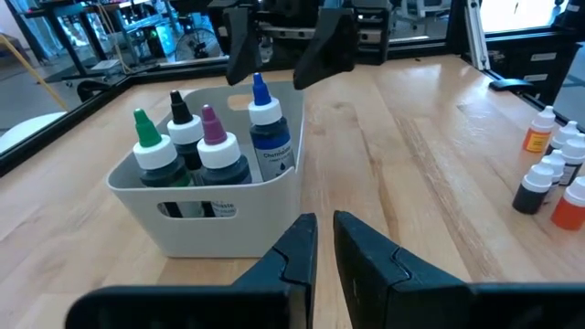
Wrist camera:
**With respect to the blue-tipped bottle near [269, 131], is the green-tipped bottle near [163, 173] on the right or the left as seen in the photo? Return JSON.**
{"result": "left"}

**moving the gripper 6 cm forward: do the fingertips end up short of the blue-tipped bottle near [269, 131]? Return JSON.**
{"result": true}

